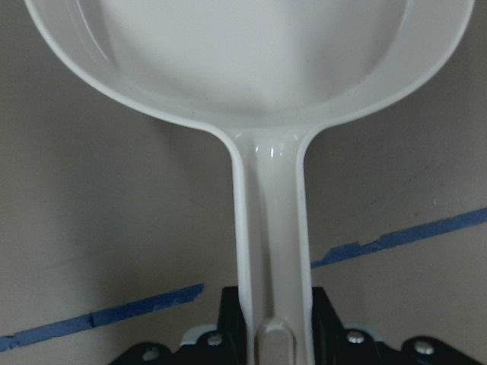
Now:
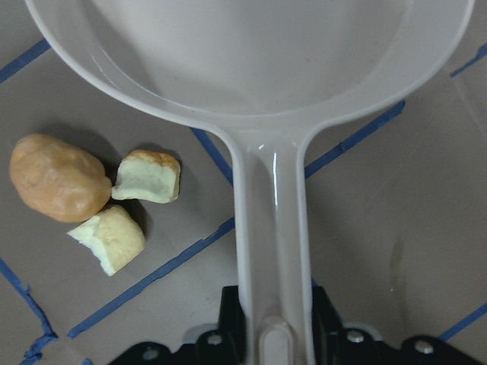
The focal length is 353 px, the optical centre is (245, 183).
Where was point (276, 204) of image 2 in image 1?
moved
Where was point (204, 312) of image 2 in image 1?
out of view
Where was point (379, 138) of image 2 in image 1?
[146, 328]
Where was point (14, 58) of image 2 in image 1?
out of view
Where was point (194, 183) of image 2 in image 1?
out of view
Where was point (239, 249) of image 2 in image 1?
moved
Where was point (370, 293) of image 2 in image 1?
out of view
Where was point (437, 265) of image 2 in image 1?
out of view
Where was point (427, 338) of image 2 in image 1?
on the gripper
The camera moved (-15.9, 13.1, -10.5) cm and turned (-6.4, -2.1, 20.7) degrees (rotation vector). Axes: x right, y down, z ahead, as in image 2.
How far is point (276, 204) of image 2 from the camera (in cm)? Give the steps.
Match in image 1: it moved, so can't triangulate
Estimated depth: about 14.7 cm
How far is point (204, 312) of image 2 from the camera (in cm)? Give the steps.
Match in image 1: out of view, so can't triangulate
Estimated depth: about 36.4 cm
